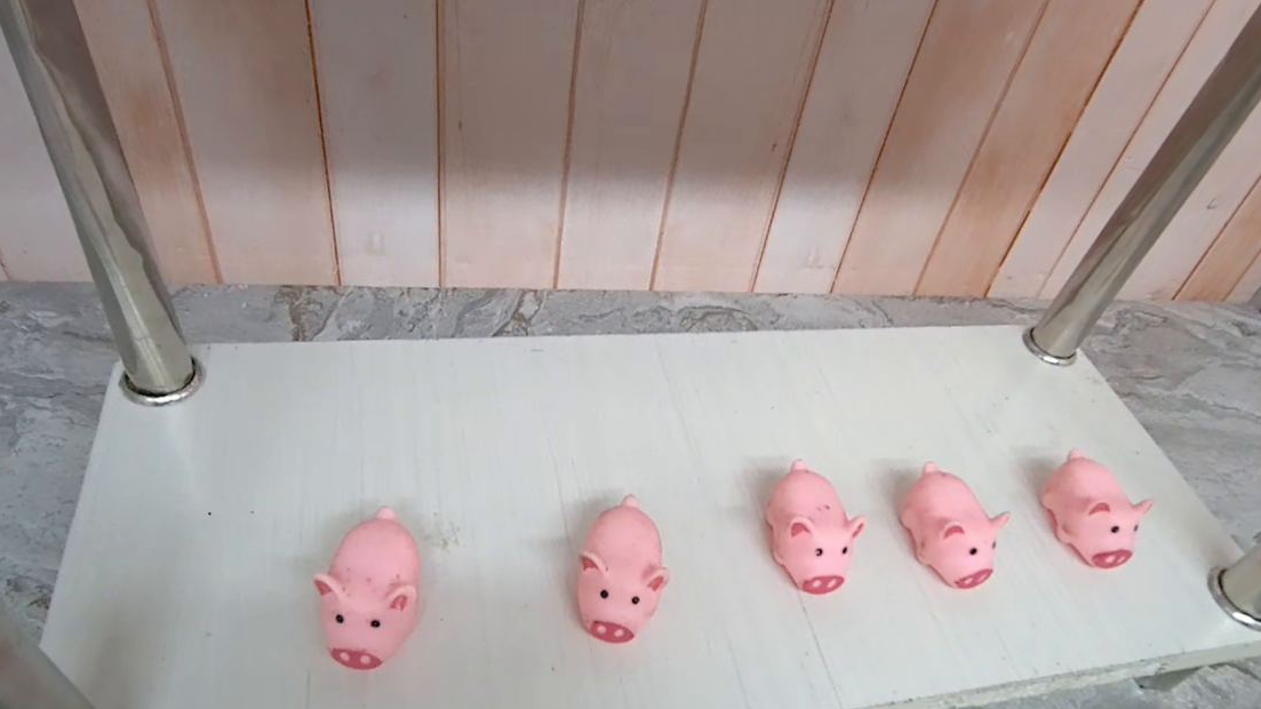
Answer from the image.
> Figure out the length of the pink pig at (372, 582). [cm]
4.3
